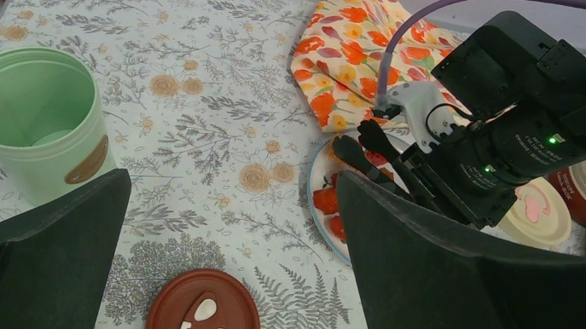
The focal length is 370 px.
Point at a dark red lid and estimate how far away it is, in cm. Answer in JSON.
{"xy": [208, 287], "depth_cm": 38.0}
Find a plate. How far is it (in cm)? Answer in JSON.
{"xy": [326, 166], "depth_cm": 48.6}
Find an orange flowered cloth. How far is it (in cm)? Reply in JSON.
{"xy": [358, 15], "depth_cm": 57.9}
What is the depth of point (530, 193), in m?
0.525
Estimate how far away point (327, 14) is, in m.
0.587
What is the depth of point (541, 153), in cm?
27.0
